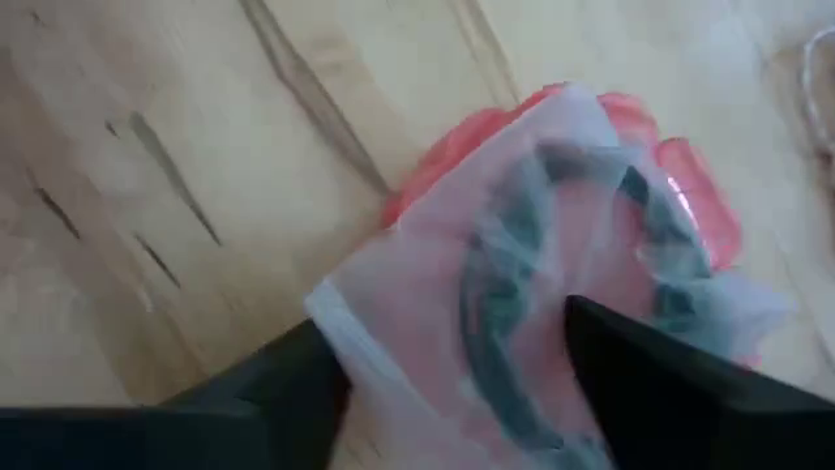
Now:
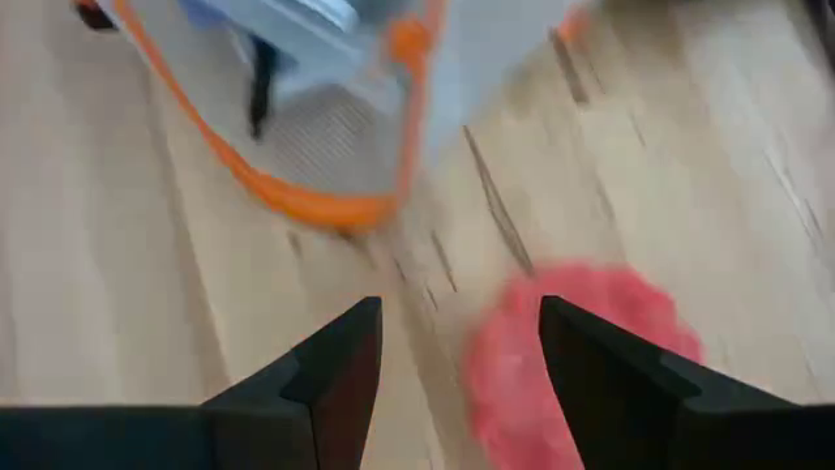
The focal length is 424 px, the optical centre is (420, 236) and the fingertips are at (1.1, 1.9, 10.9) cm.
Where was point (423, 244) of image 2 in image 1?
[121, 154]
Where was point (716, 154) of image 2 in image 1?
out of view
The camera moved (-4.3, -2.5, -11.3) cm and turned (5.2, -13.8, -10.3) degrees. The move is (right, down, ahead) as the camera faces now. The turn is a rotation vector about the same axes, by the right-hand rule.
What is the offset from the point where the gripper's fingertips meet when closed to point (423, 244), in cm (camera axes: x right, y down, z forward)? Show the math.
Same point in image 1: (121, 154)
Lens distortion: small
With the camera's turn undone = (121, 154) rotated by (-5.2, 13.8, 10.3) degrees = (270, 164)
Shift in x = 270 - 423 = -153 px
Pixels from centre = 270 - 420 = -150 px
Depth = (focal length * move right - pixels from centre * move ahead) / shift = (424 * (-4.3) - (-150) * (-11.3)) / (-153) = (-1823.2 - 1695) / (-153) = -3518.2 / (-153) = 23.0 cm
Right of the camera = (x - centre x) * depth / focal length = (423 - 420) * 23.0 / 424 = 0.2 cm
Down from the camera = (y - centre y) * depth / focal length = (244 - 236) * 23.0 / 424 = 0.4 cm
From the fingertips = (right, down, depth) - fingertips = (0.2, 0.4, 23.0) - (1.1, 1.9, 10.9) = (-0.9, -1.5, 12.1) cm
Between the fingers? no
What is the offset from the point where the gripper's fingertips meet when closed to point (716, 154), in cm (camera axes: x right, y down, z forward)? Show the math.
Same point in image 1: out of view, so can't triangulate
Depth by eye ~ 26.3 cm
Right of the camera ~ 18.6 cm
Down from the camera ~ -5.2 cm
From the fingertips = (right, down, depth) - fingertips = (18.6, -5.2, 26.3) - (1.1, 1.9, 10.9) = (17.5, -7.1, 15.4) cm
Between the fingers? no
